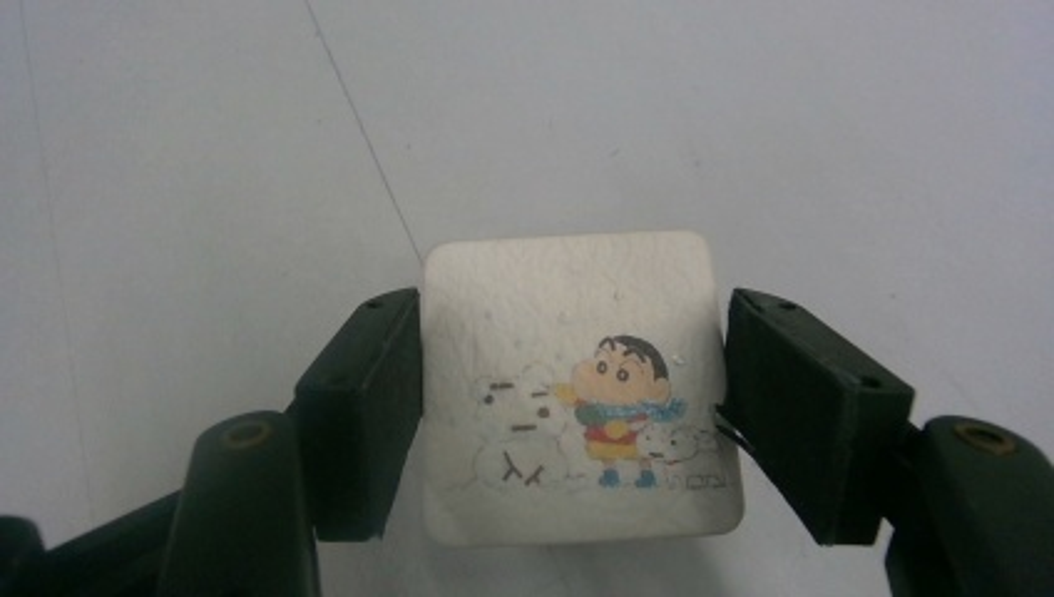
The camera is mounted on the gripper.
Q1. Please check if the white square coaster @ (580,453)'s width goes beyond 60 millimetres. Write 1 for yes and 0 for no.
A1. 0

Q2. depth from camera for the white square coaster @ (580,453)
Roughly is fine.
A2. roughly 8 centimetres

